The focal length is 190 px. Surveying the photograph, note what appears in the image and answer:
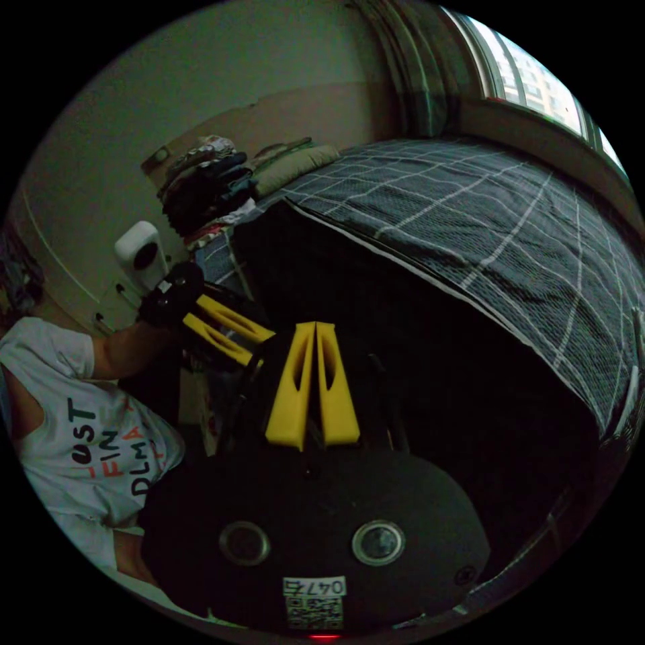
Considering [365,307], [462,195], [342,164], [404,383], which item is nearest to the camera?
[404,383]

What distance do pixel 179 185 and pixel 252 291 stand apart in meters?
0.693

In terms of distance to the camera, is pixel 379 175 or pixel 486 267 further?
pixel 379 175

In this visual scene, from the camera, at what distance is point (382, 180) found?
0.542 meters

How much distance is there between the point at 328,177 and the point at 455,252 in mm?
728

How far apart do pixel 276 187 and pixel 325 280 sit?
85.1 cm

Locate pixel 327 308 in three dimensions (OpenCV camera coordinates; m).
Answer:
(0.004, -0.030, 0.313)

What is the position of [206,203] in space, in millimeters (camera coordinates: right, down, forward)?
(-505, -523, 610)

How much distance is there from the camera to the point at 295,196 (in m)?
0.682

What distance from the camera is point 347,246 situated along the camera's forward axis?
0.374 metres

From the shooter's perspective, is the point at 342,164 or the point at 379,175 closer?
the point at 379,175

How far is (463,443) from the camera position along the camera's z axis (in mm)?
162

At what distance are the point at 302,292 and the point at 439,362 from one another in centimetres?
25.7

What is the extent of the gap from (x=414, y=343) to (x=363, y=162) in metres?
1.019

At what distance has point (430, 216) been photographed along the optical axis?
37.2 centimetres

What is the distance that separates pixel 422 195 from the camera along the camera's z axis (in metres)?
0.424

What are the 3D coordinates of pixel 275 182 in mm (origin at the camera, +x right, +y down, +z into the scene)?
(-260, -758, 804)

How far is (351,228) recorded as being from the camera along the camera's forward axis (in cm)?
40.9

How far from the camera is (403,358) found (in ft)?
0.774

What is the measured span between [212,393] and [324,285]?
11.12 inches

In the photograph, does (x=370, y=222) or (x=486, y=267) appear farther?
(x=370, y=222)

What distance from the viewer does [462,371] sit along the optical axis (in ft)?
0.661

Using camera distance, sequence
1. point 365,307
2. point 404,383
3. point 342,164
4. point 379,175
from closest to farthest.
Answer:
1. point 404,383
2. point 365,307
3. point 379,175
4. point 342,164
